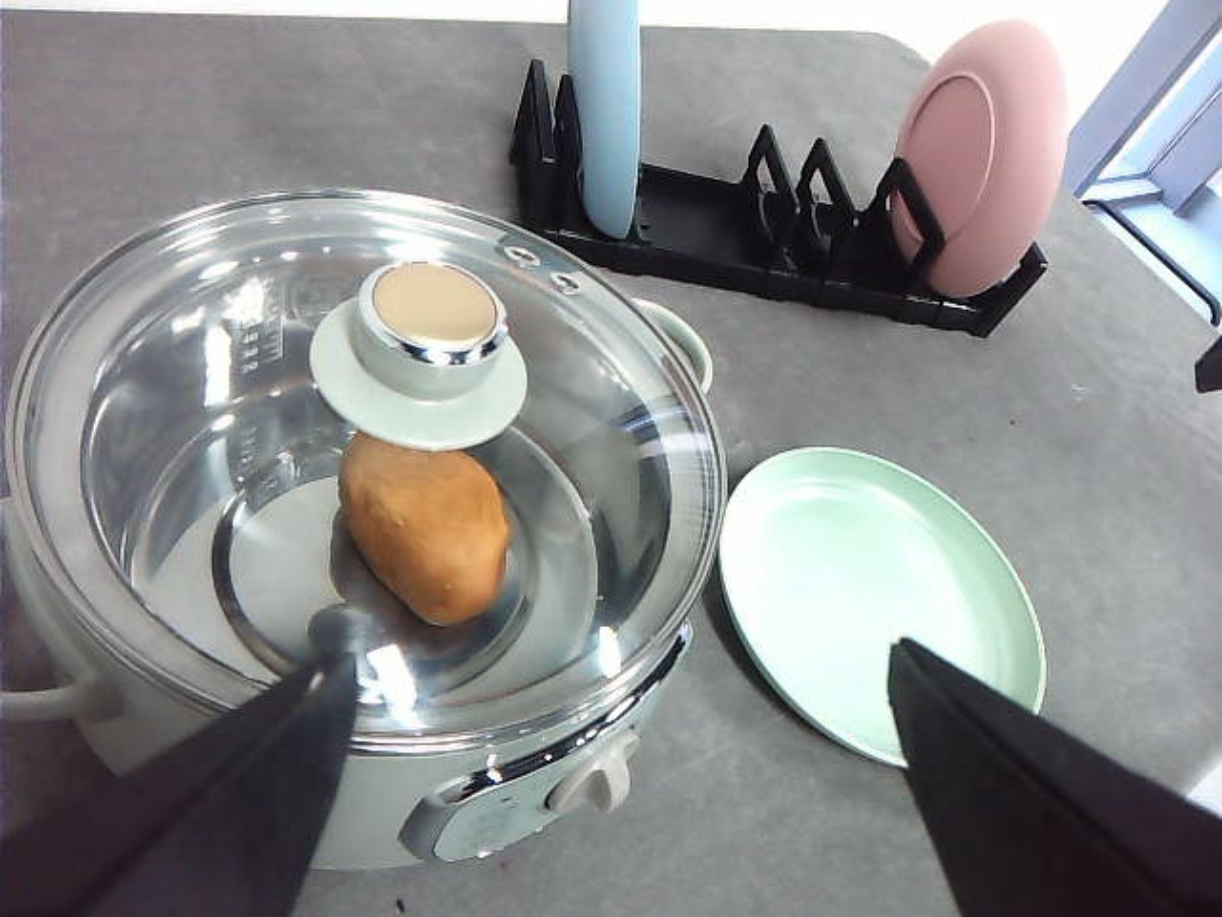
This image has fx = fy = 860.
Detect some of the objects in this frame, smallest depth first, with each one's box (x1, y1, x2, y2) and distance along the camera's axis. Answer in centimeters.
- glass pot lid: [6, 191, 726, 749], 35.0 cm
- light blue plate: [567, 0, 642, 239], 47.2 cm
- light green plate: [720, 447, 1046, 766], 53.5 cm
- pink plate: [892, 21, 1067, 296], 61.6 cm
- black dish rack: [510, 59, 1048, 336], 69.5 cm

